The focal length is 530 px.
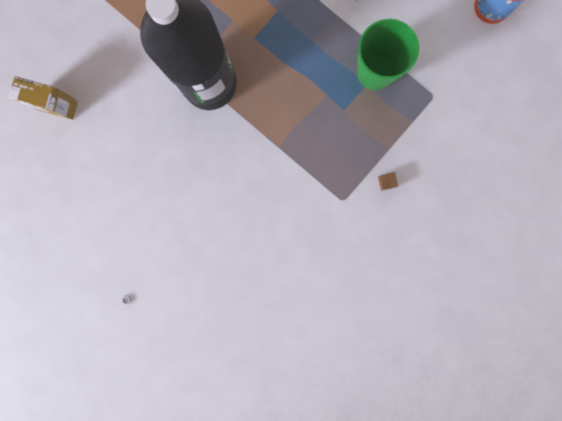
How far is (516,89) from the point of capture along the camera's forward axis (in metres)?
0.83

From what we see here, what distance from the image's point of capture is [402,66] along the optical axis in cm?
77.8

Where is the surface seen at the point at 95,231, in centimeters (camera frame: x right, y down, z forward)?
(-29.9, 3.5, 84.2)

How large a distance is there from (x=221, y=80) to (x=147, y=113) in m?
0.18

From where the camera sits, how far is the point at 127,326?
0.84m

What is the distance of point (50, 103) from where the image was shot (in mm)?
760

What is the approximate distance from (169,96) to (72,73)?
16.4 centimetres

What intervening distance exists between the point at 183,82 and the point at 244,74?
0.19 meters

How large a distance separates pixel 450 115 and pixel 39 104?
61.7 centimetres

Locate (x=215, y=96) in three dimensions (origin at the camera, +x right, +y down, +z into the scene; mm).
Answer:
(-95, -166, 768)

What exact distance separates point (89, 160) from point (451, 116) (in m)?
0.58

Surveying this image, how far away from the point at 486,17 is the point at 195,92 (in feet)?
1.50

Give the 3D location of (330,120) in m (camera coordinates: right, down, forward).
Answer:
(0.078, -0.141, 0.835)

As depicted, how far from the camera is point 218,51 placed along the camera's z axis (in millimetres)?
643

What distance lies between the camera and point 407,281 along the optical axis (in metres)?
0.83

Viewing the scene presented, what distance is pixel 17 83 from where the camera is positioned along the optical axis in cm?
75.7

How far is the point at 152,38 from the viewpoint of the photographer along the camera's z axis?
0.58 metres

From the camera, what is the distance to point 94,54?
0.85 metres
